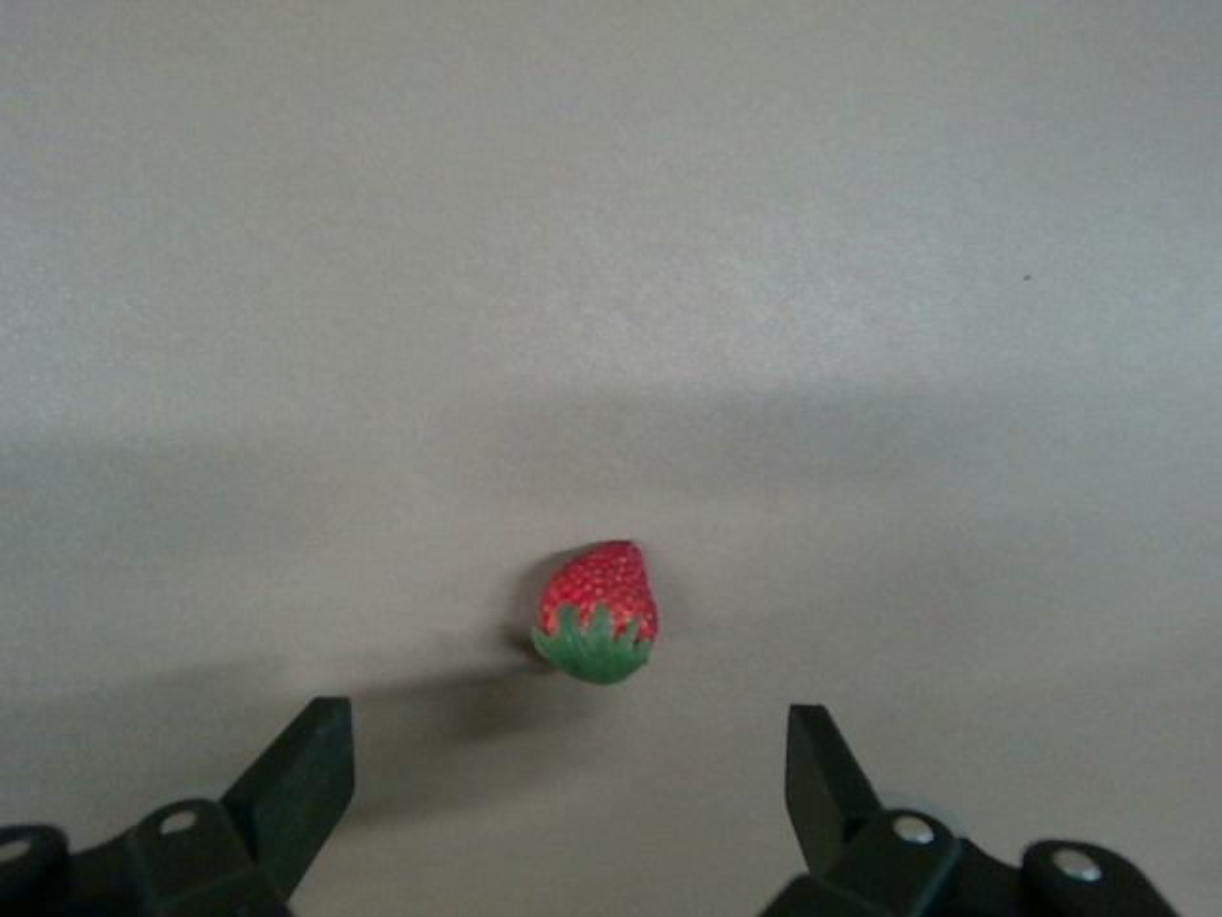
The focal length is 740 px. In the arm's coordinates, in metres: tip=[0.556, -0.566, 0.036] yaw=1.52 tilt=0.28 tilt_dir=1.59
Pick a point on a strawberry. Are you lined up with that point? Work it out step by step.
Strawberry: pixel (596, 629)
Where the gripper would land: (540, 686)
Gap right in the image ≈ 0.010 m
Gap up in the image ≈ 0.023 m
Image right, in the arm's axes = (cos(yaw), sin(yaw)) = (cos(1.52), sin(1.52)) = (0.051, 0.999)
Image up, in the arm's axes = (-sin(yaw), cos(yaw)) = (-0.999, 0.051)
Move = gap right × image right + gap up × image up = 0.010 × (0.051, 0.999) + 0.023 × (-0.999, 0.051) = (-0.022, 0.011) m
New position = tip + move = (0.556, -0.566) + (-0.022, 0.011) = (0.534, -0.555) m
Length of the move = √((-0.022)² + 0.011²) = 0.025 m
Lined up (within 0.02 m)? 0.025 ≥ 0.02, so no
